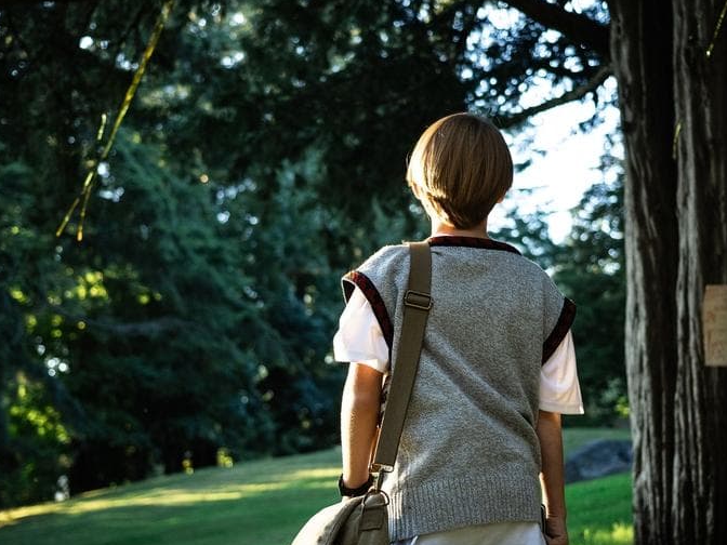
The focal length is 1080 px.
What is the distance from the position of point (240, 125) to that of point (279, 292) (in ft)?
89.0

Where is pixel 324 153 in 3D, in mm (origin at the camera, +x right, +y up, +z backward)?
(-386, 1165, -10518)

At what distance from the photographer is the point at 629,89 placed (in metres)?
7.05

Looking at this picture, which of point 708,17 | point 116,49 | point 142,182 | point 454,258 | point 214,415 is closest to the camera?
point 454,258

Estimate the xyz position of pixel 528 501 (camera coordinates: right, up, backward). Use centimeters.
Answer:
(39, -54, -255)

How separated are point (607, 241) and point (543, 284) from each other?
77.3 feet

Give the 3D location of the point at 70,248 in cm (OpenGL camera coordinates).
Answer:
(-632, 53, -2327)

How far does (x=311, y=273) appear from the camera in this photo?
3942 cm

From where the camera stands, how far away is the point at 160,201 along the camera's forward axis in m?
23.6

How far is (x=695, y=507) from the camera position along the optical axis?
21.5 feet

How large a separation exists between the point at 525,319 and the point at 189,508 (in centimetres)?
2174

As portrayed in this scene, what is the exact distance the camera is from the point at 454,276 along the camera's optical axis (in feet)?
8.33

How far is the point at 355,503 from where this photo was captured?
244cm

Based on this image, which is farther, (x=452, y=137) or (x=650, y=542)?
(x=650, y=542)

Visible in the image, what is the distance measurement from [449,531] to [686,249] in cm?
459

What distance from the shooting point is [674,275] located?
6849 mm

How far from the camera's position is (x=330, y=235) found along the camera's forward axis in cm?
1110

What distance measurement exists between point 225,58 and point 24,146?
17.8m

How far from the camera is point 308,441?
1676 inches

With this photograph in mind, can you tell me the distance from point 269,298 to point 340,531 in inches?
1371

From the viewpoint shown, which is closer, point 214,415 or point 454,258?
point 454,258

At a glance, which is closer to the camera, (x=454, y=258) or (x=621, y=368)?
(x=454, y=258)

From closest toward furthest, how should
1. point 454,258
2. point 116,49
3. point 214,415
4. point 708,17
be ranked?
point 454,258 < point 708,17 < point 116,49 < point 214,415
